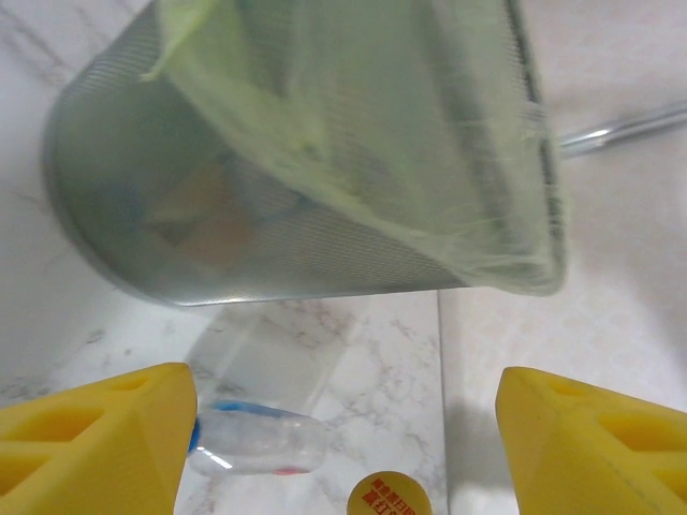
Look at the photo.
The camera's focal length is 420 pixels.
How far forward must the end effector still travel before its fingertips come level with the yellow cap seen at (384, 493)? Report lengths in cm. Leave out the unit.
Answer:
1.9
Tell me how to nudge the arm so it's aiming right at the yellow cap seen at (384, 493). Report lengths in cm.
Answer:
1.4 right, 7.4 down
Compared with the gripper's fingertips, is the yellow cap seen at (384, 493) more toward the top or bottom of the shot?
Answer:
bottom
